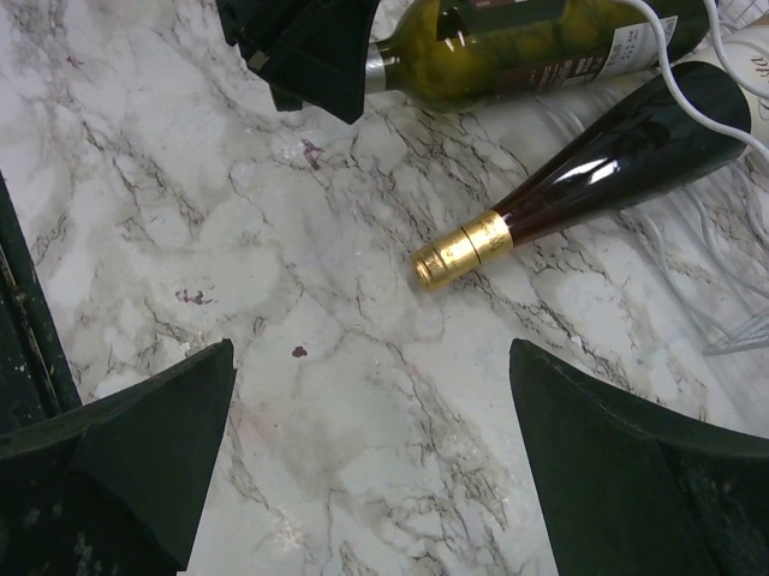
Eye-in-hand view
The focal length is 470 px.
Operator: Suppose I rotate this shot 90° clockwise to make it portrait. Will the bottle at x=644, y=149 sit higher or lower in the frame than the gold foil?
Robot: lower
Operator: Panning which way, left or right, would be a mistake if you want the bottle at x=644, y=149 centred in the shot?
Robot: left
